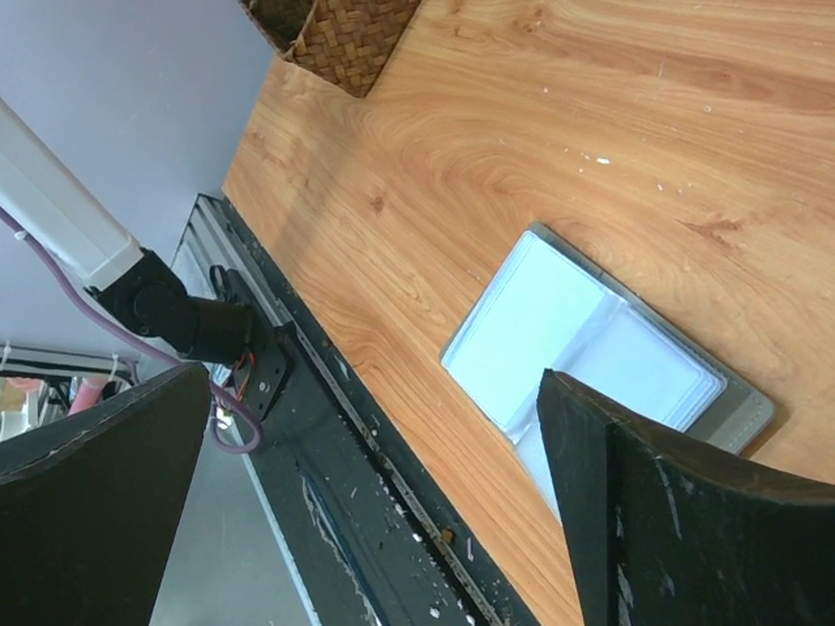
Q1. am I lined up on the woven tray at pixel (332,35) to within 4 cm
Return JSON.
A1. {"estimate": false}

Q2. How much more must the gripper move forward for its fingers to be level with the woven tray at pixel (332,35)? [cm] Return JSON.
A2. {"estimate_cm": 37.7}

